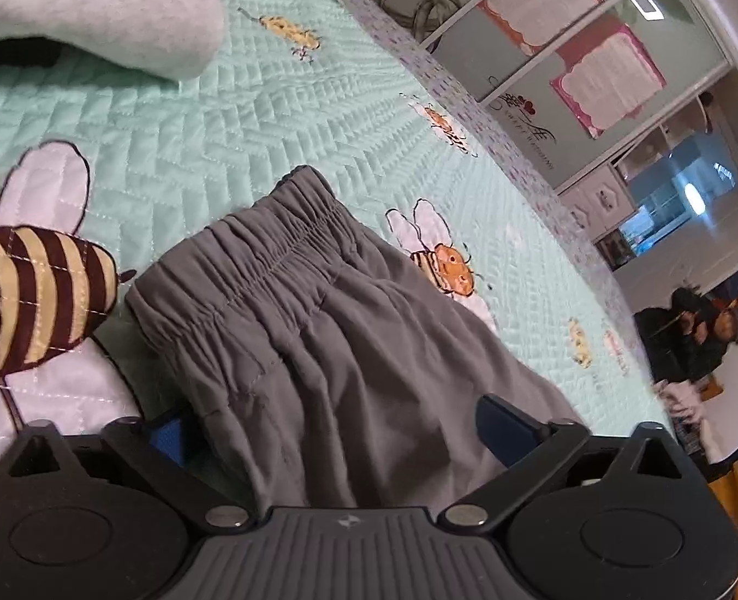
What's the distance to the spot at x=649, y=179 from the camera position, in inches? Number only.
98.9
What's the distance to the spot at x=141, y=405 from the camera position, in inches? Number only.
4.5
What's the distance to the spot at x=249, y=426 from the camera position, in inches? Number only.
4.3
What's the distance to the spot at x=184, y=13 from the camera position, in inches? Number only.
6.5
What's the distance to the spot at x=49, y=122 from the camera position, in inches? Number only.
5.2
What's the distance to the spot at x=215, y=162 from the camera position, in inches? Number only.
7.9
